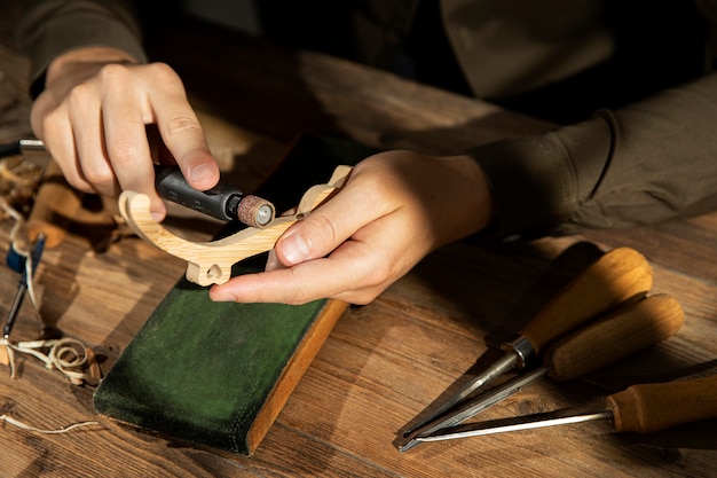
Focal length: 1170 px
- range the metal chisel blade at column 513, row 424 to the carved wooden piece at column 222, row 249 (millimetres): 190
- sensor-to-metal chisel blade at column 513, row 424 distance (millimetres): 659
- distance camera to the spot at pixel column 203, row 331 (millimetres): 704
